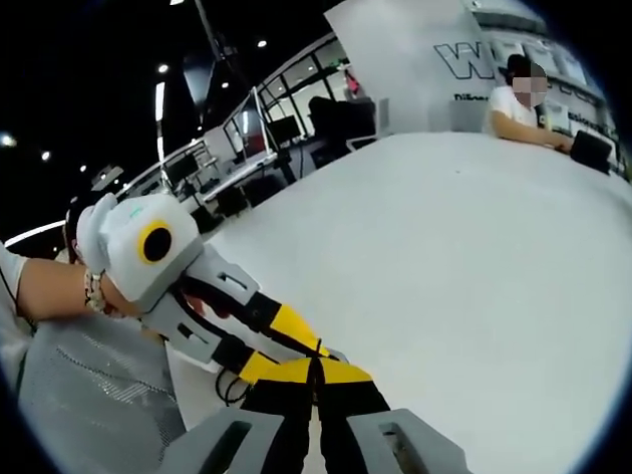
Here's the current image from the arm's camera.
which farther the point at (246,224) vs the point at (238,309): point at (246,224)
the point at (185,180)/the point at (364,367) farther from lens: point at (185,180)
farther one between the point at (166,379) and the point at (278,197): point at (278,197)
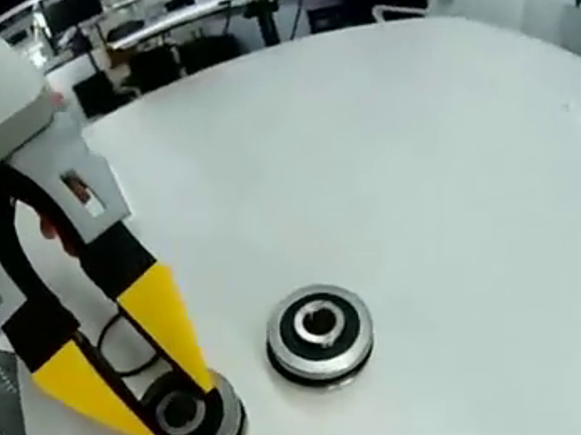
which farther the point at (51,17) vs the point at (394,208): point at (51,17)
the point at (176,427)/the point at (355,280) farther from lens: point at (355,280)
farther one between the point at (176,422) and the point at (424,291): point at (424,291)
